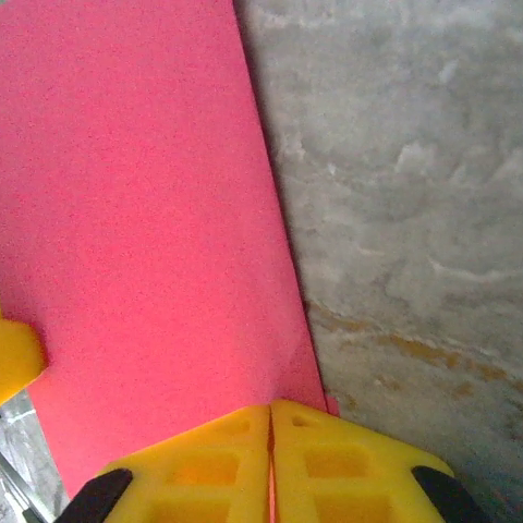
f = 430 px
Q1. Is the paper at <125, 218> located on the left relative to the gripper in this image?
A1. yep

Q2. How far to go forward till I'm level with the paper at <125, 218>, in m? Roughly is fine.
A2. 0.02 meters

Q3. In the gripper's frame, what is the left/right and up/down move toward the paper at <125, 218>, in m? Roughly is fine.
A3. left by 0.03 meters / up by 0.04 meters

